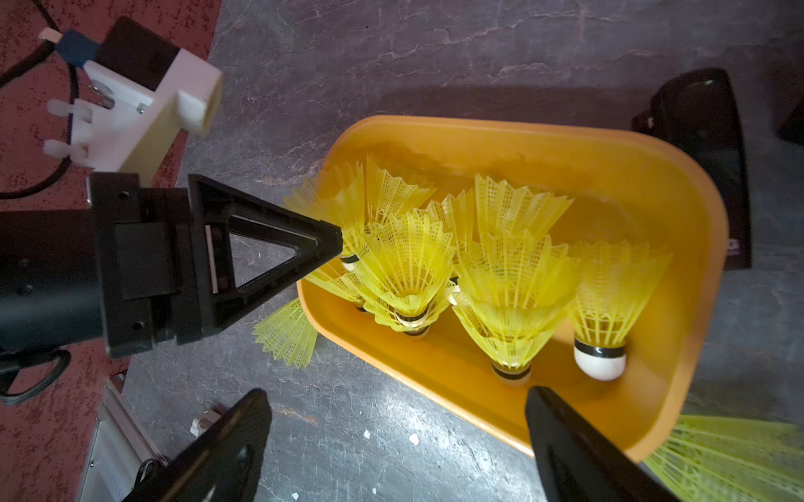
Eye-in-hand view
in the photo, does the stray shuttlecock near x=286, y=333 have to go down or up to get to the orange storage box near x=643, y=192?
up
Would moving right or moving left take the gripper toward the stray shuttlecock?
left
Hey, are your fingertips off to the left of the orange storage box near x=643, y=192? True or false?
true
Which is it for the stray shuttlecock to reach the orange storage box near x=643, y=192: farther from the camera, or closer to it?
closer
